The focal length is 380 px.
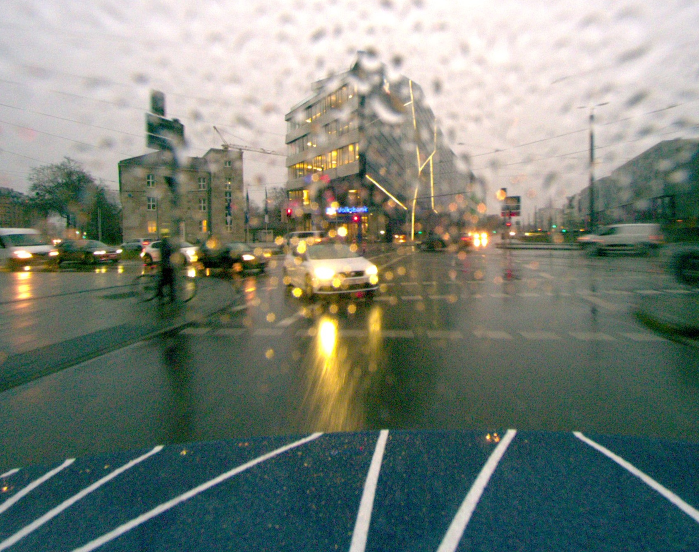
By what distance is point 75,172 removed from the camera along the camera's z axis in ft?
251

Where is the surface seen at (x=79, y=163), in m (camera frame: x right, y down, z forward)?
(-54.24, -23.12, 80.90)

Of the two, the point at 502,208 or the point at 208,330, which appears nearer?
the point at 208,330

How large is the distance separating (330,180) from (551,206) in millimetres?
47371

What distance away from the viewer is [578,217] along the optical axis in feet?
133

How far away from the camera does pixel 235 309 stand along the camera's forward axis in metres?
9.73

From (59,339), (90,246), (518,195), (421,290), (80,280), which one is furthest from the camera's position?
(518,195)

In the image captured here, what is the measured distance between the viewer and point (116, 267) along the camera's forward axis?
2692cm

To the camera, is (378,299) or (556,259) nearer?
(378,299)

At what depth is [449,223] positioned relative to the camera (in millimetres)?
67779

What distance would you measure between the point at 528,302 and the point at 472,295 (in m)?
1.57

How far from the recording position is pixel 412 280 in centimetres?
1296

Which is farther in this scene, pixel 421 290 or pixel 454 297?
pixel 421 290

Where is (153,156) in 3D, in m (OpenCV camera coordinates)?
(-30.97, -19.46, 62.49)

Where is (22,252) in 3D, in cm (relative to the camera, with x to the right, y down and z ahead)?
(-1820, -150, 2322)

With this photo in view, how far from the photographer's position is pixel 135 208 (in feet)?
194

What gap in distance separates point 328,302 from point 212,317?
8.40ft

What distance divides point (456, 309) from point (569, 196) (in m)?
31.8

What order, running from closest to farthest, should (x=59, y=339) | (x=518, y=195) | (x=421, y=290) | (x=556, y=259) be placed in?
1. (x=59, y=339)
2. (x=421, y=290)
3. (x=556, y=259)
4. (x=518, y=195)

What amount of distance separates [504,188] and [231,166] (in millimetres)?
45015

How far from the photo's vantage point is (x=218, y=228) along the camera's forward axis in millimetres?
63714

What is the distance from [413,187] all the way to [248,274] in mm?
46187

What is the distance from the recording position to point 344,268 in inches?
371
